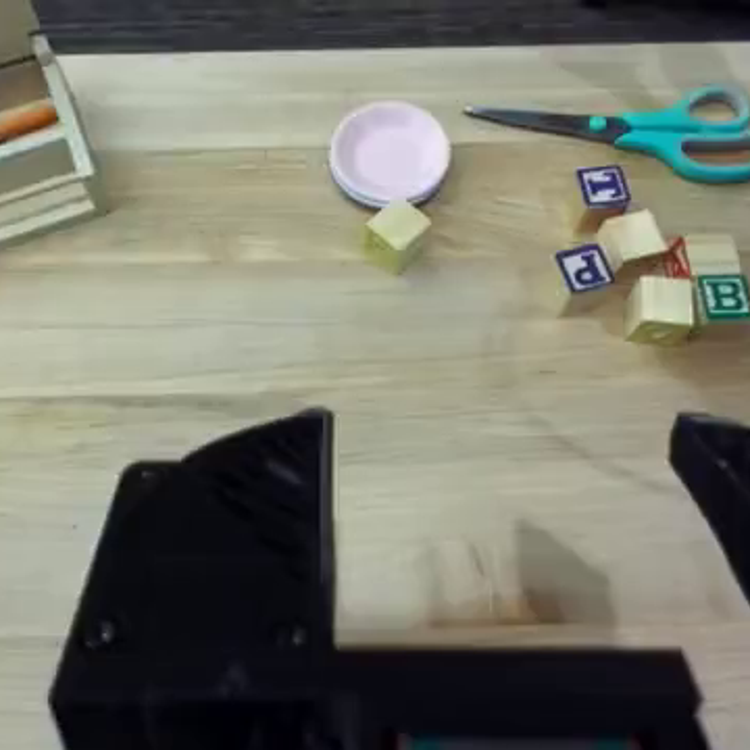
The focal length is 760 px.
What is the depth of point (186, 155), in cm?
53.7
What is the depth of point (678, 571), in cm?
41.9
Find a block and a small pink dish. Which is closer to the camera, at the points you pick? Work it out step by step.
Block: at (396, 228), depth ≈ 47.2 cm
Small pink dish: at (388, 142), depth ≈ 52.8 cm
Depths: 47.2 < 52.8
Answer: block
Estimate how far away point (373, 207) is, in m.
0.515
